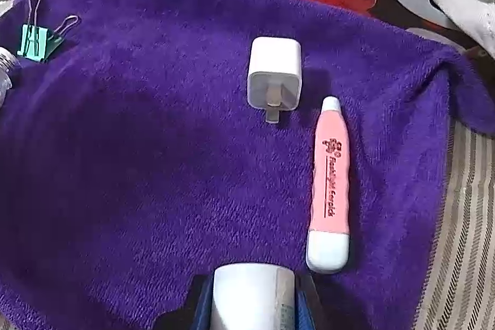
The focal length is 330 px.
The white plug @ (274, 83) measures 1.0 inches across.
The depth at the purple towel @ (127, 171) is 6.0 inches.
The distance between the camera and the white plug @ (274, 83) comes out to 5.9 inches.
